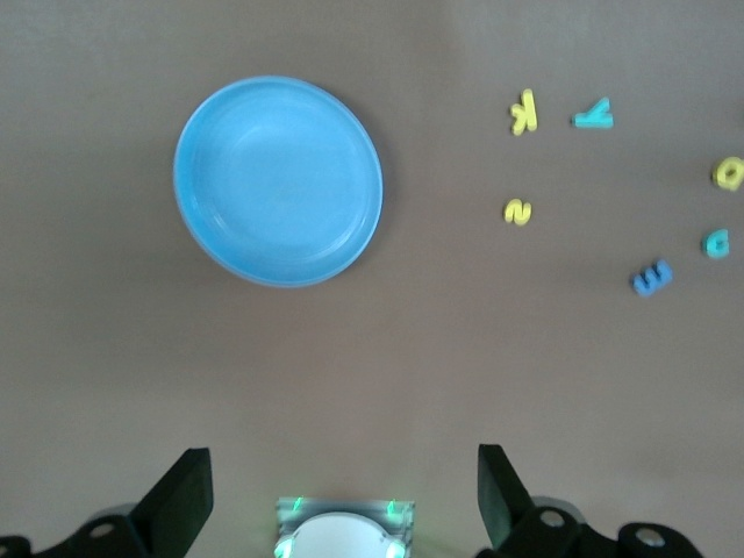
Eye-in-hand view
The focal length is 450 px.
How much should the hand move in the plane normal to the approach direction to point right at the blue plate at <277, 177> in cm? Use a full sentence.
The move is 8.6 cm to the left and 14.2 cm up.
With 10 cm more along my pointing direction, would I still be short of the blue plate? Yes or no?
Yes.
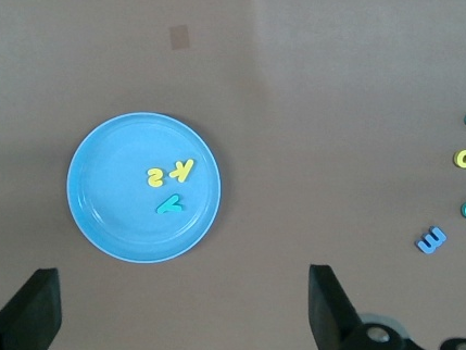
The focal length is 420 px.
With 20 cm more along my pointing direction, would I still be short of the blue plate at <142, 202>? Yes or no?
Yes.
